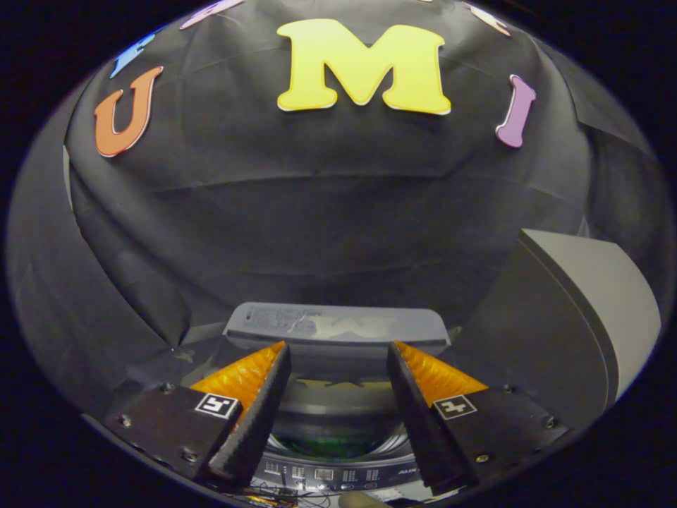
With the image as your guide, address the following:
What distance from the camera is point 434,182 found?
0.473m

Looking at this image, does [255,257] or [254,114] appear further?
[255,257]

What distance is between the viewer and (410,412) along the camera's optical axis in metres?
0.076

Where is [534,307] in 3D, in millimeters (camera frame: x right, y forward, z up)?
(222, 176, -68)

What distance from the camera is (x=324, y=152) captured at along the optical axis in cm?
41.5

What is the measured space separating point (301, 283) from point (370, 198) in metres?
0.351

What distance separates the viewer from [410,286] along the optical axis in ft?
2.305

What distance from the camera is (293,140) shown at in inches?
15.47

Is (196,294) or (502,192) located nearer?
(502,192)

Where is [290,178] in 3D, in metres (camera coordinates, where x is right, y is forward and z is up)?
(-0.103, 0.449, 0.184)

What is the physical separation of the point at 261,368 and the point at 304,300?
62.2 cm

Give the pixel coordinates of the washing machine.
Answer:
[338,413]

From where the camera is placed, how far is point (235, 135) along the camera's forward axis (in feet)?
1.212

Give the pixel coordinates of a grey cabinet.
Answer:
(580, 303)

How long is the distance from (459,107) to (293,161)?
400 millimetres

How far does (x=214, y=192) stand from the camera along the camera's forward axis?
0.454 meters

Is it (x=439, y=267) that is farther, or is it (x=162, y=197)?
(x=439, y=267)

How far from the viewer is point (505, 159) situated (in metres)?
0.424

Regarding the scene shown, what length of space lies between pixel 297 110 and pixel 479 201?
1.669 feet
